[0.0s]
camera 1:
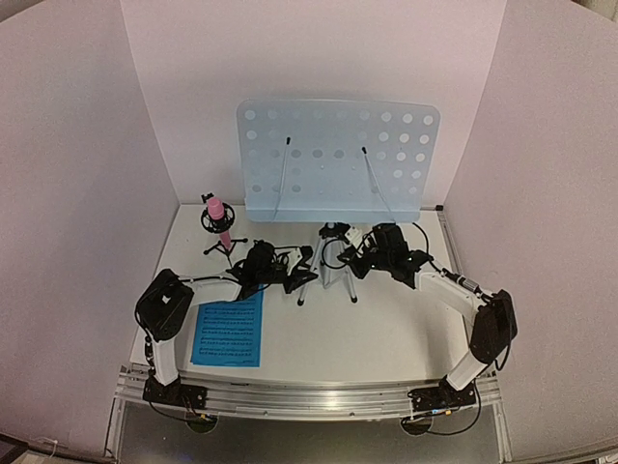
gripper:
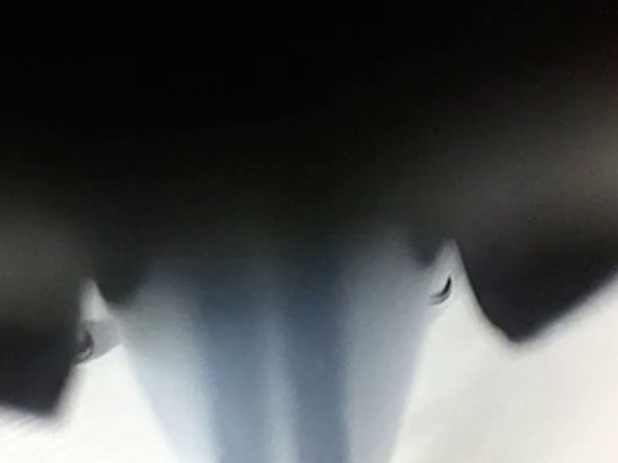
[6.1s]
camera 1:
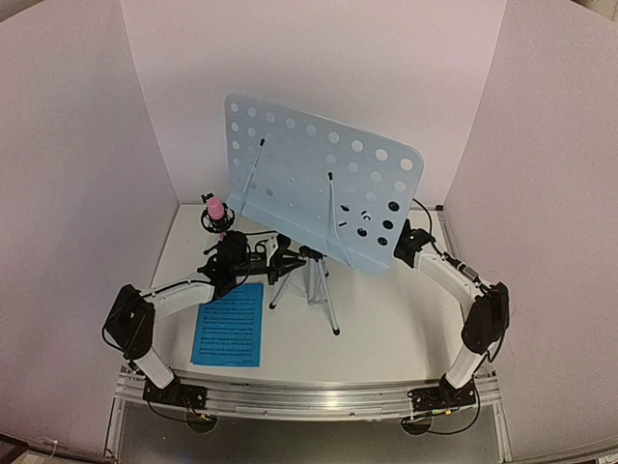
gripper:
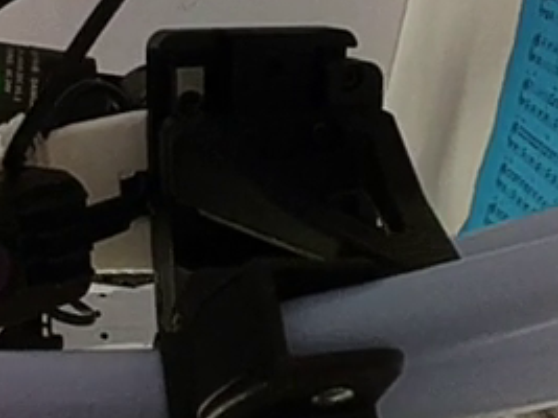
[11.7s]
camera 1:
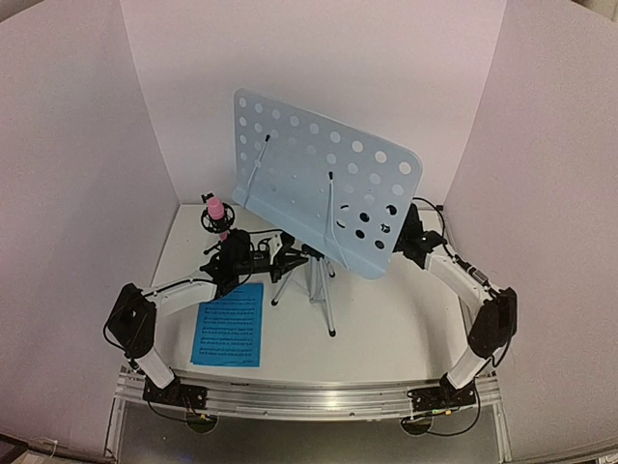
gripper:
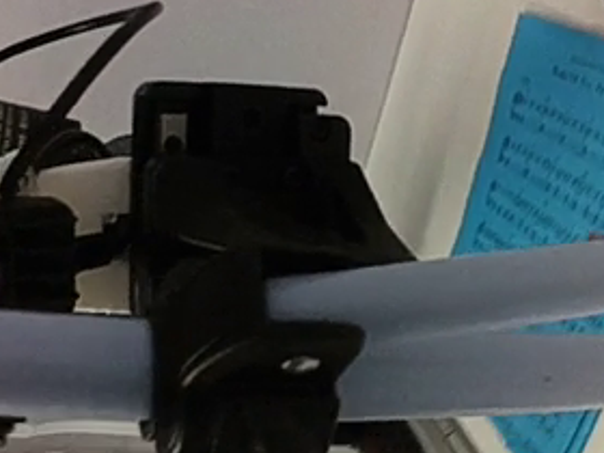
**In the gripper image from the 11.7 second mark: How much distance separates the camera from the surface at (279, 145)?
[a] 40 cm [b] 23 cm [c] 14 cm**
b

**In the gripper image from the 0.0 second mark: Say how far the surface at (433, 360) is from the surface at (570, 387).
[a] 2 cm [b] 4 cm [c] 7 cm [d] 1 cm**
c

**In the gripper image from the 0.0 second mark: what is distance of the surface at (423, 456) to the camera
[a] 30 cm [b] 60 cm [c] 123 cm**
a

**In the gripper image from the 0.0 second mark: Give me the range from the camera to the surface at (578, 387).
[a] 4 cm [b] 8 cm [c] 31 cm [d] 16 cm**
c

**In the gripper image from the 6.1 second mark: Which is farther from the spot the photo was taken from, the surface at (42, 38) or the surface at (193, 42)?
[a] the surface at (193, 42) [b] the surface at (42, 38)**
b

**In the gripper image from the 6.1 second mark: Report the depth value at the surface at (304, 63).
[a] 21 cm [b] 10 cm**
a

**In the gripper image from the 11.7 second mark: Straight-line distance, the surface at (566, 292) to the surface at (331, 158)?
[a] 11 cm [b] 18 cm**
a

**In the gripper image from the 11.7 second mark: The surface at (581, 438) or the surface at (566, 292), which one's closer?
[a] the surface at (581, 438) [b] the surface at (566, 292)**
b

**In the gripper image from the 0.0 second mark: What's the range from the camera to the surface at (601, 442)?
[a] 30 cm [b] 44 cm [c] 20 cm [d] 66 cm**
a

